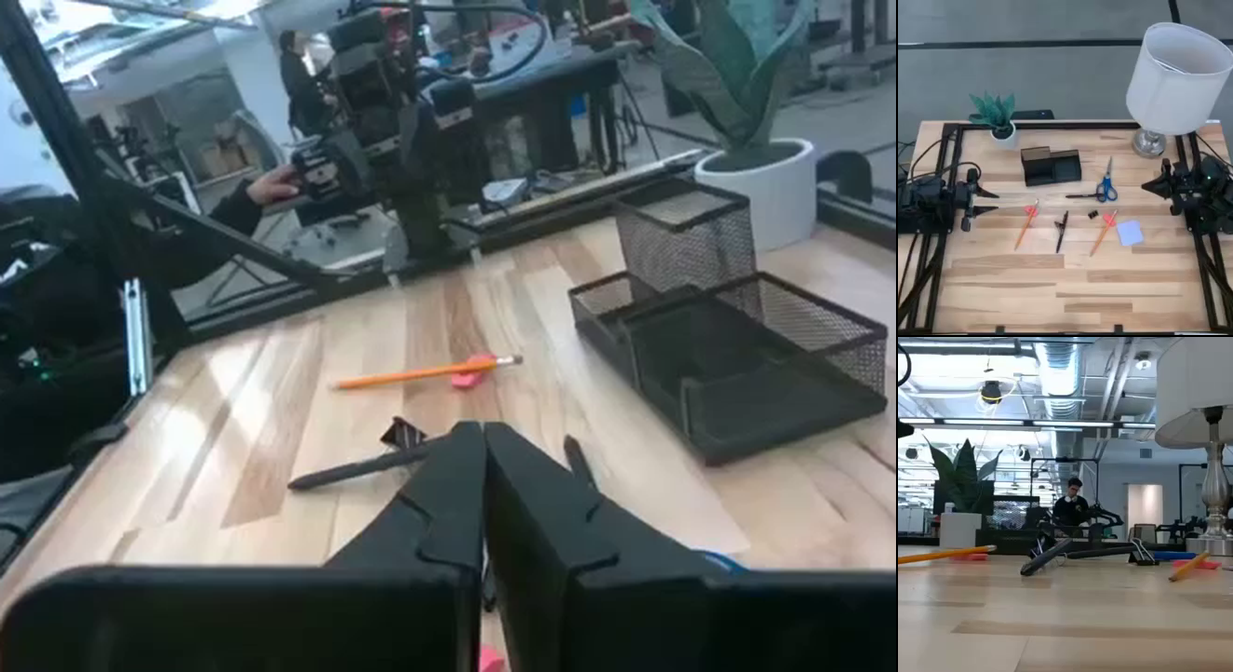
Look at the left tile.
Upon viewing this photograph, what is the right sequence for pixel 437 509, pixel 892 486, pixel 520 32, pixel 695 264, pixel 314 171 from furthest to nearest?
1. pixel 520 32
2. pixel 314 171
3. pixel 695 264
4. pixel 892 486
5. pixel 437 509

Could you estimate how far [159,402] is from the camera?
2.160 ft

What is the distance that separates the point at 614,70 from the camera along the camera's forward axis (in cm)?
114.1

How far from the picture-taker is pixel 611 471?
356 mm

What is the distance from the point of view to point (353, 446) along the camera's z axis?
45.9 cm

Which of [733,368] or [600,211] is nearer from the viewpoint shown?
[733,368]

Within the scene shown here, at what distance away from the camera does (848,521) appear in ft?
0.922

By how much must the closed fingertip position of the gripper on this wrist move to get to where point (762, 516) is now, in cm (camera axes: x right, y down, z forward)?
(14.6, 6.8, 18.8)

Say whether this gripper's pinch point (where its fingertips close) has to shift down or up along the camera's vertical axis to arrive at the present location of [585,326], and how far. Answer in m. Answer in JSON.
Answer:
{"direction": "up", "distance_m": 0.027}

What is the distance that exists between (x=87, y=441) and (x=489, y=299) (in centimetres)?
43.9

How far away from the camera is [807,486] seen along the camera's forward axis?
306 millimetres

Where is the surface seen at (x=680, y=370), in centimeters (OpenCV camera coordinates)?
(15.4, 2.3, 40.8)

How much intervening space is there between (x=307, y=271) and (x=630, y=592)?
2.495 feet

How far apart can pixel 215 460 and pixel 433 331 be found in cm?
23.6

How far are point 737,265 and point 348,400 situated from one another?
12.70 inches

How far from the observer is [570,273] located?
0.633 meters

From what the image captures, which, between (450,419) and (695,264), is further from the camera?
(450,419)

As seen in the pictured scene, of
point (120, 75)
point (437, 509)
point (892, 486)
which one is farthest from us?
point (120, 75)

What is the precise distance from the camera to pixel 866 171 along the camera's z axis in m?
0.588

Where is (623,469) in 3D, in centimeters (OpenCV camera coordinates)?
(10.2, 7.7, 35.4)

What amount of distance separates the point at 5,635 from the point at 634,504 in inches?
12.85

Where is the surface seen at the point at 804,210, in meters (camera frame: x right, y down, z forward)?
(0.308, -0.109, 0.532)

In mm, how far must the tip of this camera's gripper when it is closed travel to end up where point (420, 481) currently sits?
31

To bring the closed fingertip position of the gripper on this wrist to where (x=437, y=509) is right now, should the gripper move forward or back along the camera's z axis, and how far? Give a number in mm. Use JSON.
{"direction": "back", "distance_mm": 38}

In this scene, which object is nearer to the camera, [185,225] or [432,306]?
[432,306]

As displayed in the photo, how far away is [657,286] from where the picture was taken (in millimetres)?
458

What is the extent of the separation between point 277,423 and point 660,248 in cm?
34.7
